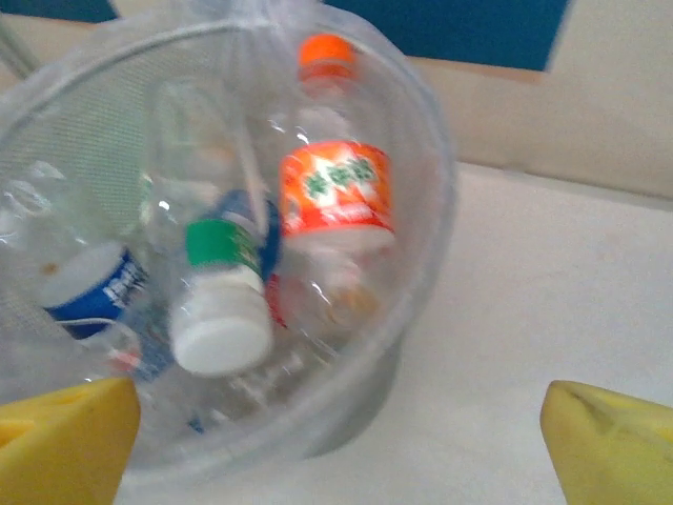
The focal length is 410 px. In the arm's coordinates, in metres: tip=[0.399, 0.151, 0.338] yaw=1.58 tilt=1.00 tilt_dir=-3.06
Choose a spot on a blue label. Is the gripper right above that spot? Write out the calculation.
Blue label: pixel (99, 294)
Where the gripper would land: (381, 471)
Gap right in the picture ≈ -0.151 m
Gap up in the picture ≈ 0.080 m
Picture right, in the arm's axes = (cos(yaw), sin(yaw)) = (cos(1.58), sin(1.58)) = (-0.009, 1.000)
Picture up, in the arm's axes = (-sin(yaw), cos(yaw)) = (-1.000, -0.009)
Move = gap right * picture right + gap up * picture up = -0.151 * (-0.009, 1.000) + 0.080 * (-1.000, -0.009) = (-0.079, -0.152) m
Target = tip + move = (0.399, 0.151) + (-0.079, -0.152) = (0.320, -0.001) m
Distance to move = sqrt((-0.079)^2 + (-0.152)^2) = 0.171 m
Lined up (within 0.02 m)? 0.171 >= 0.02, so no
